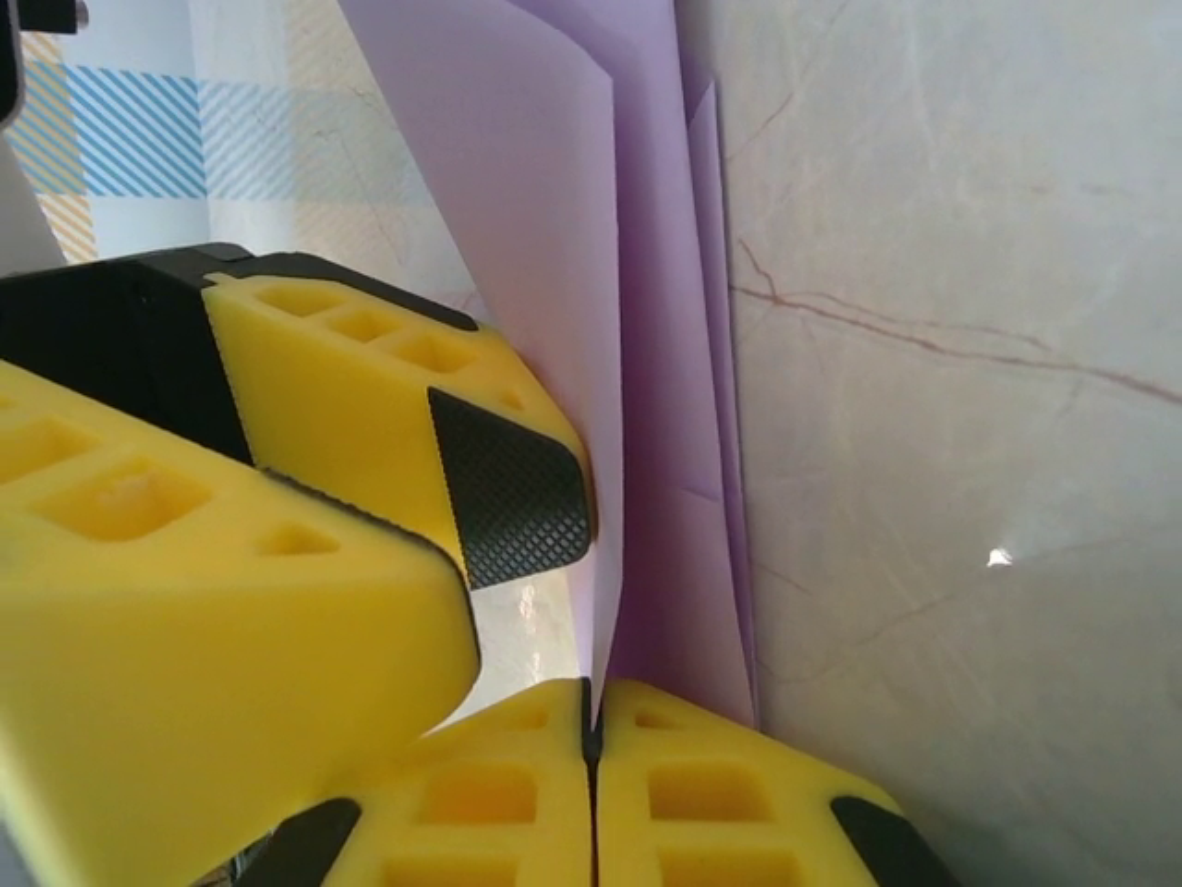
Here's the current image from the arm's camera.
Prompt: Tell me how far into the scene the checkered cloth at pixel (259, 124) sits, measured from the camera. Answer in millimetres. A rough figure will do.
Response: 296 millimetres

